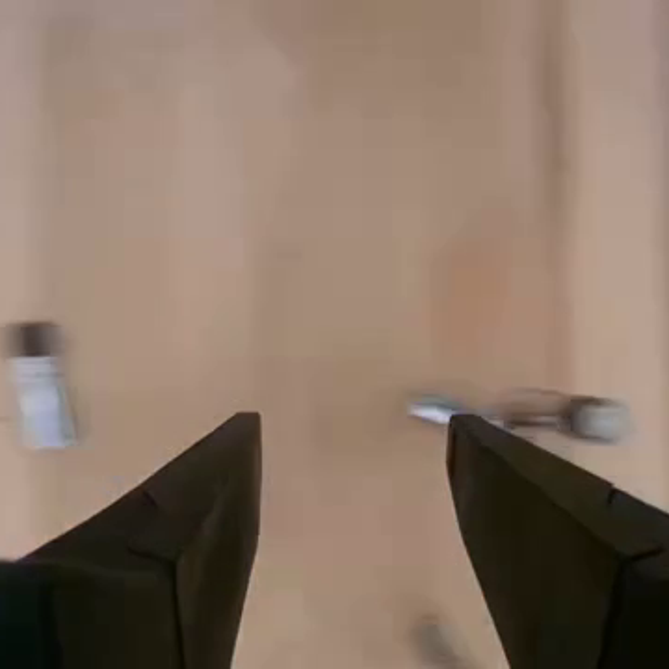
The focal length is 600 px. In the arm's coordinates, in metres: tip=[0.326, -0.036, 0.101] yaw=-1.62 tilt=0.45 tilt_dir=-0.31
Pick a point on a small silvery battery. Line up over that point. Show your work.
Small silvery battery: at (45, 406)
Spot straight below the gripper: (301, 420)
Error right in the picture ≈ -0.087 m
Error up in the picture ≈ 0.006 m
Picture right, in the arm's axes = (cos(yaw), sin(yaw)) = (cos(-1.62), sin(-1.62)) = (-0.049, -0.999)
Picture up, in the arm's axes = (-sin(yaw), cos(yaw)) = (0.999, -0.049)
Move = error right × picture right + error up × picture up = -0.087 × (-0.049, -0.999) + 0.006 × (0.999, -0.049) = (0.010, 0.087) m
New position = tip + move = (0.326, -0.036) + (0.010, 0.087) = (0.336, 0.051) m
Distance to move = √(0.010² + 0.087²) = 0.088 m
Lined up already (within 0.02 m)? 0.088 ≥ 0.02, so no
